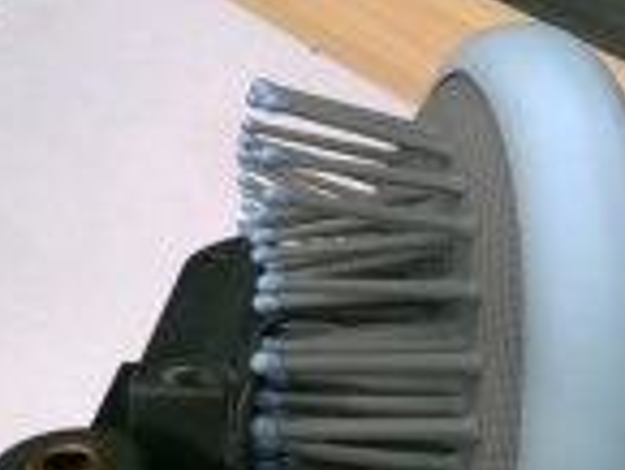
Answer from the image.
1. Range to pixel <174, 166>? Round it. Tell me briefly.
Maybe 18 inches.
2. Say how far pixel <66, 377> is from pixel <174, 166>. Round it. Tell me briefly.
About 5 inches apart.
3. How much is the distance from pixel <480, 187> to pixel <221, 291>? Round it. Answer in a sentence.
They're about 1 inch apart.
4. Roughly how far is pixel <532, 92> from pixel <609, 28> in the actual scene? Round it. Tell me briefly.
Close to 55 inches.
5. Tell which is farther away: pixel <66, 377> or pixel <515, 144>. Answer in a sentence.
Pixel <66, 377> is deeper.
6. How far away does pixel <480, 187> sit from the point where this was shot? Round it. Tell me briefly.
Somewhere near 4 inches.
